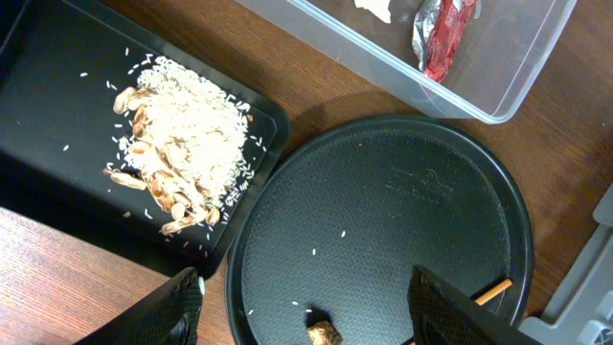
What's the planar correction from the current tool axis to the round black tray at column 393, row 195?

right 9.8 centimetres, down 10.7 centimetres

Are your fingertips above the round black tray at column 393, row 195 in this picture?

nope

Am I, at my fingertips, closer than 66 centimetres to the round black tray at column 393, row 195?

yep

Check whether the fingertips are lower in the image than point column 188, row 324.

nope

